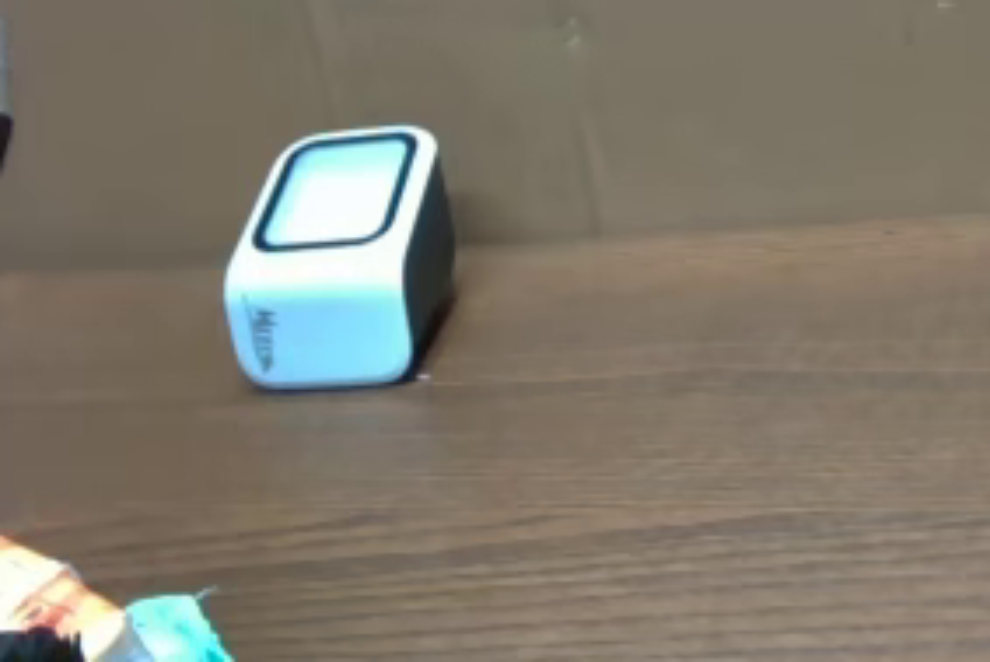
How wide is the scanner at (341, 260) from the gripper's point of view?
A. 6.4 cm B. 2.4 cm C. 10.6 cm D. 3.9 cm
C

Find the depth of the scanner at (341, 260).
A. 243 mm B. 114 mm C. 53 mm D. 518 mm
D

